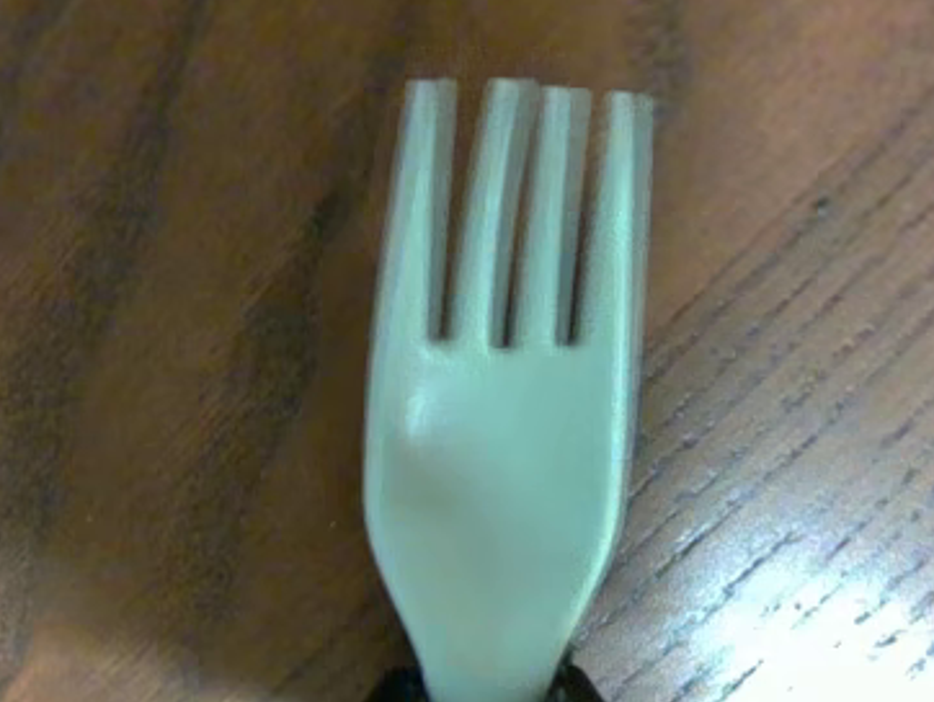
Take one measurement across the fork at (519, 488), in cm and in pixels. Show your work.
Actual span ≈ 2.7 cm
Endpoints: (363, 476), (623, 497)
Span in the image = √((623 - 363)² + (497 - 476)²) = 261 px
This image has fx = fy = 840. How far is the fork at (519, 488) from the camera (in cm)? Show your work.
Depth = focal length · actual span / span in the image = 840 · 2.7 / 261 = 8.7 cm
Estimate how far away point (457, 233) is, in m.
0.08
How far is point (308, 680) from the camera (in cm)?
9.7
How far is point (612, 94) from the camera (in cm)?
7.8
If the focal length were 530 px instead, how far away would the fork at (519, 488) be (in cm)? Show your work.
Depth = focal length · actual span / span in the image = 530 · 2.7 / 261 = 5.5 cm
